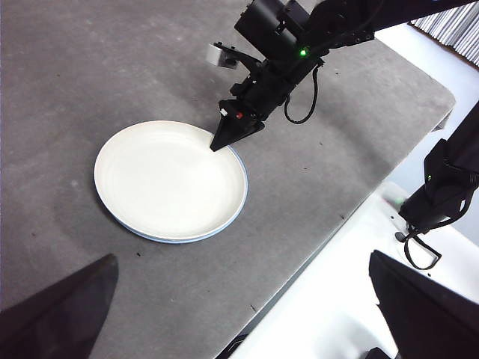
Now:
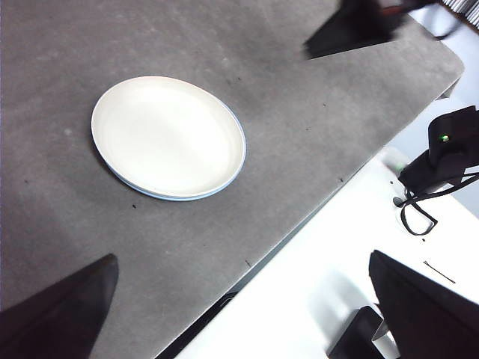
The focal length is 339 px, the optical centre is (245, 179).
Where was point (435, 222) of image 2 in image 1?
[439, 256]
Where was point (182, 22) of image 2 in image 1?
[181, 72]
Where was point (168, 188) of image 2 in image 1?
[172, 234]
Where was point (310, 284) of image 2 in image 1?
[318, 327]
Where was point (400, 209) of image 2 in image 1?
[402, 244]
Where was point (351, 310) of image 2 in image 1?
[360, 352]
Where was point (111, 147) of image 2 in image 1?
[116, 196]
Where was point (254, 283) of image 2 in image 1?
[260, 328]
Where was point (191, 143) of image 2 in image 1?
[193, 188]
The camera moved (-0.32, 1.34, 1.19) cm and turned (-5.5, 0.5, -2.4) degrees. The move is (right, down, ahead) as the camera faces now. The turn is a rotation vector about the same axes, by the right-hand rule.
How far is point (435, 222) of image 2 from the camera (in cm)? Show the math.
Match in image 1: (439, 256)
Lens distortion: small
Without the rotation = (439, 256) rotated by (5.5, -0.5, 2.4) degrees = (429, 230)
Parallax in y = 230 - 222 = 8 px, too small to triangulate
Depth by eye ~ 55.5 cm
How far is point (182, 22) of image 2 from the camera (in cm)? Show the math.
Match in image 1: (181, 72)
Lens distortion: small
Without the rotation = (181, 72) rotated by (5.5, -0.5, 2.4) degrees = (181, 32)
Parallax in y = 32 - 22 = 10 px
Pixels from centre = 32 - 179 = -147 px
Depth = (focal length * move down - pixels from centre * move ahead) / parallax = (339 * 1.34 - (-147) * 1.19) / 10 = (454.26 - (-174.93)) / 10 = 629.19 / 10 = 62.9 cm
